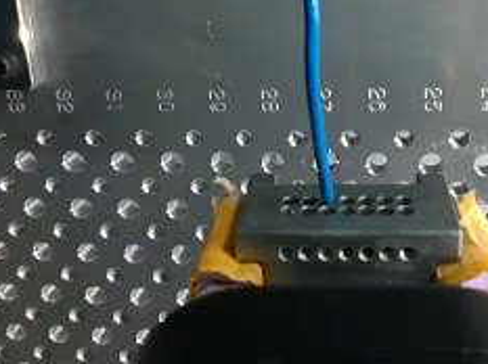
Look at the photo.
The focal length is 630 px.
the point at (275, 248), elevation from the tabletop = 0.116 m.
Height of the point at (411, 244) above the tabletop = 0.115 m.
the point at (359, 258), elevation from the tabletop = 0.116 m.
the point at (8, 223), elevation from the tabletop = 0.000 m.
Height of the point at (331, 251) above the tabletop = 0.116 m.
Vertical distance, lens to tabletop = 0.221 m.
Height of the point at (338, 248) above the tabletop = 0.115 m.
